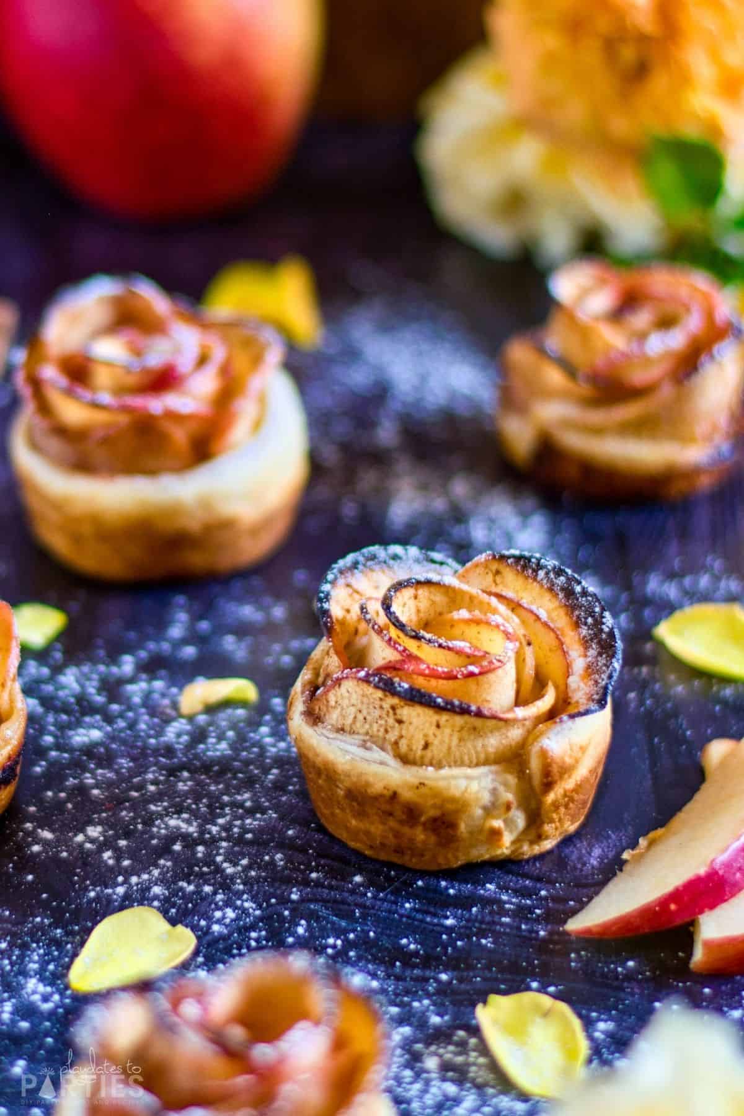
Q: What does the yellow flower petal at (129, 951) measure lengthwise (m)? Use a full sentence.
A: In real life, the yellow flower petal at (129, 951) is about 0.025 m long.
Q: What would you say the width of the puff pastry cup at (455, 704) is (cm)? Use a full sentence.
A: The real width of the puff pastry cup at (455, 704) is roughly 7.1 cm.
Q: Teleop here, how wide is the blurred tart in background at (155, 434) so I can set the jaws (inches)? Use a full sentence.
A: The blurred tart in background at (155, 434) is roughly 3.0 in across.
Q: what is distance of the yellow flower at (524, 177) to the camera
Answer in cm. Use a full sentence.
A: The yellow flower at (524, 177) sits 59.9 cm from the camera.
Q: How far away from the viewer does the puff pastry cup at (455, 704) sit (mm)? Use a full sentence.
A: Measured from the camera, the puff pastry cup at (455, 704) is 373 mm away.
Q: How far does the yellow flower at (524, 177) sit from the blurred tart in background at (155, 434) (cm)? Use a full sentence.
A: The blurred tart in background at (155, 434) and the yellow flower at (524, 177) are 19.4 cm apart.
